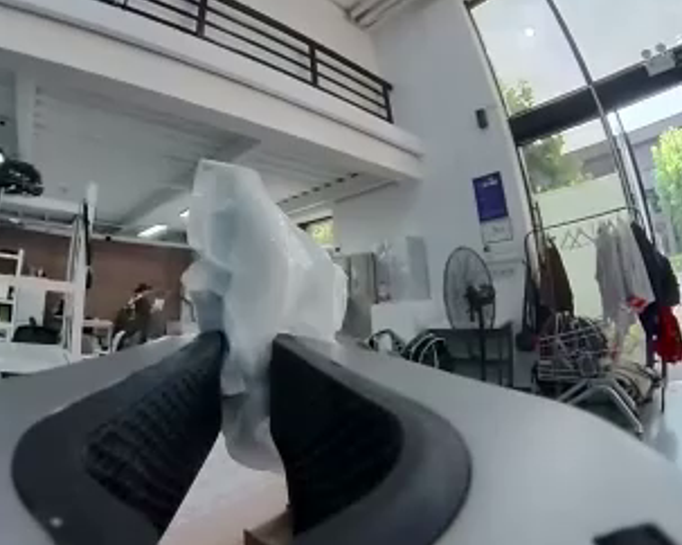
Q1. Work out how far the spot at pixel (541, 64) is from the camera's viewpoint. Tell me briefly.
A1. About 10.1ft from the camera.

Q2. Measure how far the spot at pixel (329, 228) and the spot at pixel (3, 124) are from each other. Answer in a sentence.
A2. That's roughly 14.5ft.

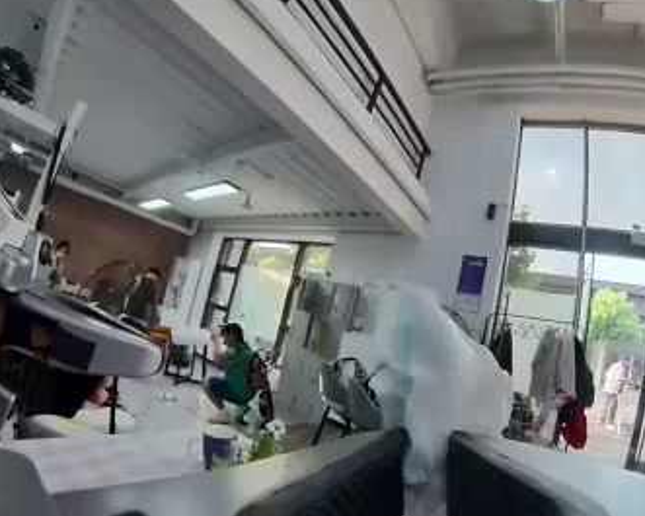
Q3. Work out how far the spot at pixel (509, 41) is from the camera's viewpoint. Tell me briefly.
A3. About 11.5ft from the camera.

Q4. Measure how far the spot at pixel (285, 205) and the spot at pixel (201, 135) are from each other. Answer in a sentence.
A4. That's roughly 5.6ft.

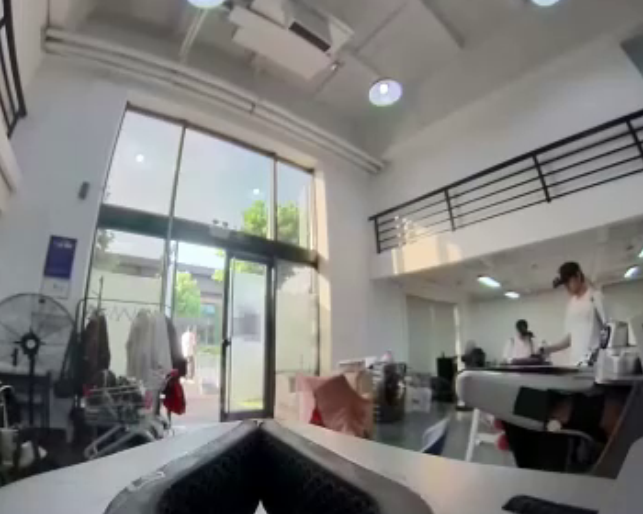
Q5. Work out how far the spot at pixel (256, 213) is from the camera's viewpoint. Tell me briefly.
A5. About 14.4ft from the camera.

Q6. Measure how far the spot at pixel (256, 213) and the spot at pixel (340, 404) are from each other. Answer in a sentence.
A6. That's roughly 10.1ft.

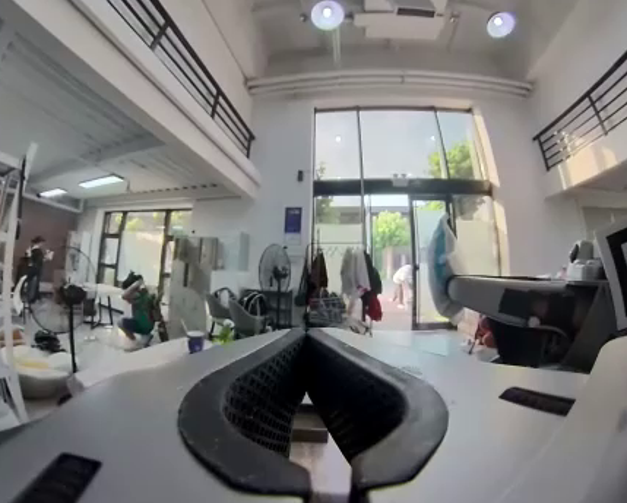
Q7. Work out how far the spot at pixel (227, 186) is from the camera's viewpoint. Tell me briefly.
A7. About 10.6ft from the camera.

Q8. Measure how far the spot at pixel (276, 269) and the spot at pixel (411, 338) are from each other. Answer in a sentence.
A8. That's roughly 7.9ft.

